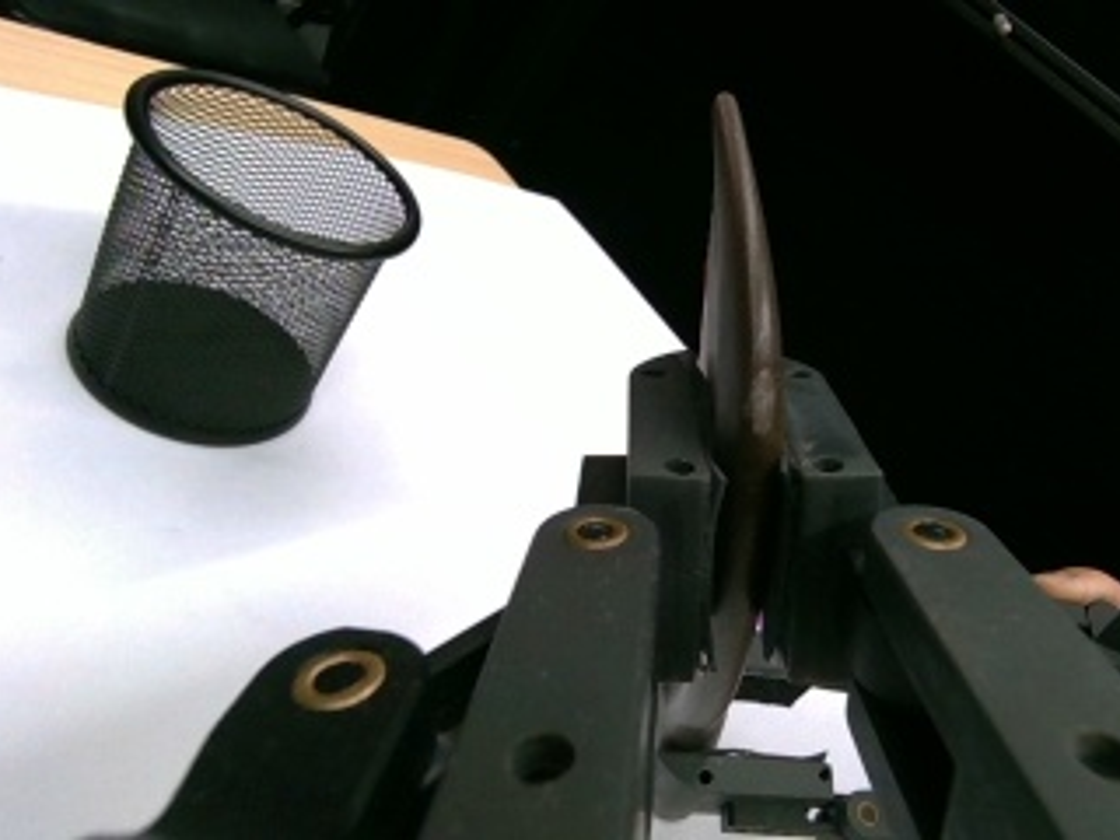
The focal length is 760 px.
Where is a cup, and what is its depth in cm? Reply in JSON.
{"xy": [197, 348], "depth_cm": 24.6}
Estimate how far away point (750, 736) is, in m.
0.345
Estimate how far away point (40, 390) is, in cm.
24.8
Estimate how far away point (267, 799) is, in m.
0.047
